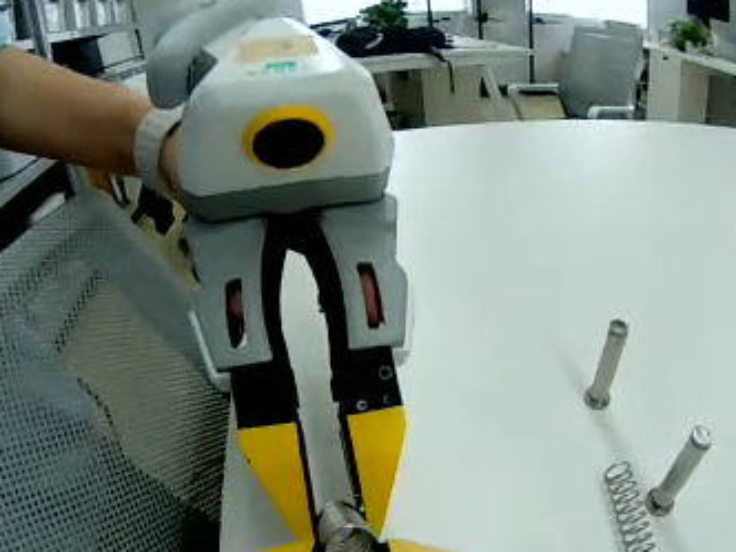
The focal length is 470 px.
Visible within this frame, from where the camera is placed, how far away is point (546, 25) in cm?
405.0

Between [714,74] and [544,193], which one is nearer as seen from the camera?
[544,193]

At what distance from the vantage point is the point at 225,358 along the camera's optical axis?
0.522 ft

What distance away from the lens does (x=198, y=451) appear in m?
0.29

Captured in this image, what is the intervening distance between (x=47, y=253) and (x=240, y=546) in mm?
203

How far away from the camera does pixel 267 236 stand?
0.605 ft

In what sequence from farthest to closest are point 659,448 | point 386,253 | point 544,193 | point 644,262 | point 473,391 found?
point 544,193 > point 644,262 > point 473,391 > point 659,448 > point 386,253

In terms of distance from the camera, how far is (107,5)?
2250 mm

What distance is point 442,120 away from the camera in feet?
8.78

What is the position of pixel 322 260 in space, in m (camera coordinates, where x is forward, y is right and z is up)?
(0.190, -0.018, 0.006)

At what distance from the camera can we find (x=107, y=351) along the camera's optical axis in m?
0.27

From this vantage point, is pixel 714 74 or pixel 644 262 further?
pixel 714 74

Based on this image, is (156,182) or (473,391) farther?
(473,391)

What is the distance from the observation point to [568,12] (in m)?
3.99

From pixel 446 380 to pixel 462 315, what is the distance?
0.07 m

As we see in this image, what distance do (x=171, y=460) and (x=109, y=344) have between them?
0.09 metres

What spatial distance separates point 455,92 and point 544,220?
2326 millimetres

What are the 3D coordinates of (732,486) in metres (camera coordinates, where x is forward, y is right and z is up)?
(0.188, 0.213, -0.113)

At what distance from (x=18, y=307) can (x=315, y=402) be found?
19.1cm

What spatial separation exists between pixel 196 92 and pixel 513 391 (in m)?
0.24

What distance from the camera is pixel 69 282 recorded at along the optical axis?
249 mm

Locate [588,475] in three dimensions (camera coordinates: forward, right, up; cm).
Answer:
(21.8, 12.2, -10.5)

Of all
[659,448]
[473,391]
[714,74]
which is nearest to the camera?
[659,448]
